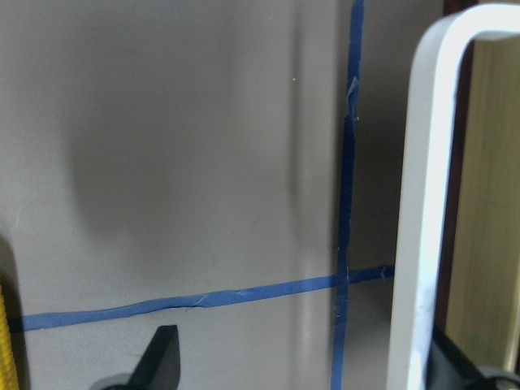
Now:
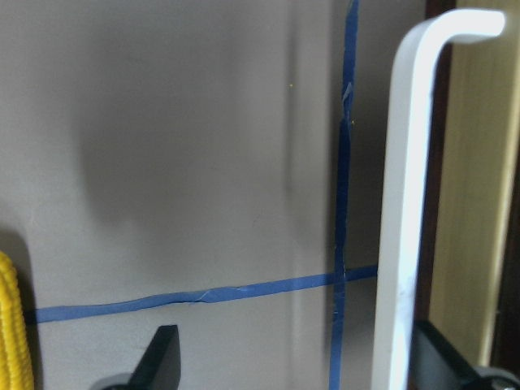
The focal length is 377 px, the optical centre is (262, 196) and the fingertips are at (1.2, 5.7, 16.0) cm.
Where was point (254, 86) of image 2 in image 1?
[255, 79]
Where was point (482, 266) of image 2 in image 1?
[505, 277]
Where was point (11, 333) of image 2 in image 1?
out of view
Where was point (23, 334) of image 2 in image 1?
[8, 344]
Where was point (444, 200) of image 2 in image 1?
[465, 203]
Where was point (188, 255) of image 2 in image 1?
[184, 258]
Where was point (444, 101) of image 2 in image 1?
[464, 102]
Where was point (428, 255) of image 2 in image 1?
[446, 262]
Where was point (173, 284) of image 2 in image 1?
[169, 289]
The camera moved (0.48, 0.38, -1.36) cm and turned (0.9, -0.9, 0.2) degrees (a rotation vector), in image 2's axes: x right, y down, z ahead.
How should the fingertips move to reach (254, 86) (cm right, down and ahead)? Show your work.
In image 1: (255, 79)
Lens distortion: small
Corrected for the turn = (255, 79) rotated by (-0.9, 0.9, -0.2) degrees = (261, 85)
Parallax in x = 261 − 254 = 7 px, too small to triangulate
Estimated depth ≈ 25.4 cm
Right of the camera = (x − centre x) × depth / focal length = (254 − 262) × 25.4 / 377 = -0.5 cm
Down from the camera = (y − centre y) × depth / focal length = (86 − 196) × 25.4 / 377 = -7.4 cm
From the fingertips = (right, down, depth) − fingertips = (-0.5, -7.4, 25.4) − (1.2, 5.7, 16.0) = (-1.7, -13.1, 9.4) cm
Would closing now pinch that exact spot? no
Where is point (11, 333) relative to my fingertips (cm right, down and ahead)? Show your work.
In image 1: out of view, so can't triangulate
Estimated depth ≈ 19.9 cm
Right of the camera = (x − centre x) × depth / focal length = (11 − 262) × 19.9 / 377 = -13.2 cm
Down from the camera = (y − centre y) × depth / focal length = (333 − 196) × 19.9 / 377 = 7.2 cm
From the fingertips = (right, down, depth) − fingertips = (-13.2, 7.2, 19.9) − (1.2, 5.7, 16.0) = (-14.4, 1.5, 3.9) cm
Would closing now pinch that exact spot? no
